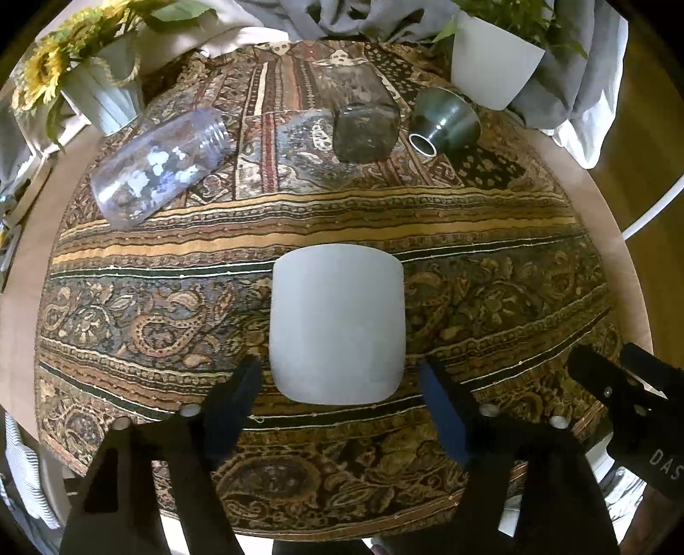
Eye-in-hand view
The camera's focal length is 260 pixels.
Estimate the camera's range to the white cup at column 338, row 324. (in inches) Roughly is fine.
4
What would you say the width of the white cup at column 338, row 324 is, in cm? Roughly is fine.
6
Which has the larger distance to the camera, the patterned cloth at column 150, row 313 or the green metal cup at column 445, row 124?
green metal cup
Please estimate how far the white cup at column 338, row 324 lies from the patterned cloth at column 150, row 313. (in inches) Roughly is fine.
6
